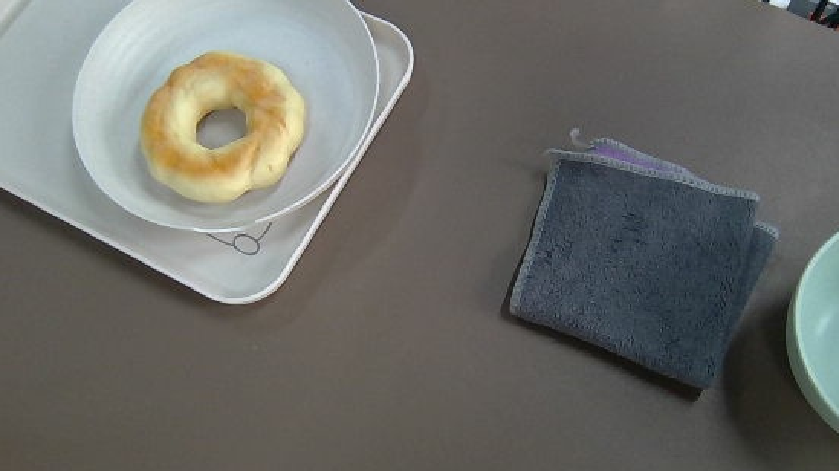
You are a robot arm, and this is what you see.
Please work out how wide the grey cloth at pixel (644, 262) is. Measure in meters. 0.130 meters
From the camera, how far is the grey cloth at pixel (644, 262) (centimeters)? 41.6 centimeters
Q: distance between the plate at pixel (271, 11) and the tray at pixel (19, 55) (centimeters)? 18.6 centimeters
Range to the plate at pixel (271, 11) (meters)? 0.488 meters
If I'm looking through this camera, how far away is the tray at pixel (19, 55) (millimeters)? 502 millimeters
